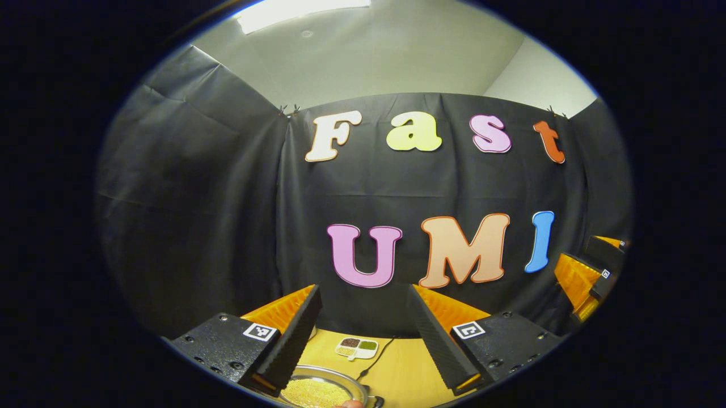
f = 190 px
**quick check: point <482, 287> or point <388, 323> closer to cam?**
point <482, 287>

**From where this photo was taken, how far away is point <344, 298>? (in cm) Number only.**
67.1

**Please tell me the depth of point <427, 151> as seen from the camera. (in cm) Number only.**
68.3

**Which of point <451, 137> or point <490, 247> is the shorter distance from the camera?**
point <490, 247>

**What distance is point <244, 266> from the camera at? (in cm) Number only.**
59.0

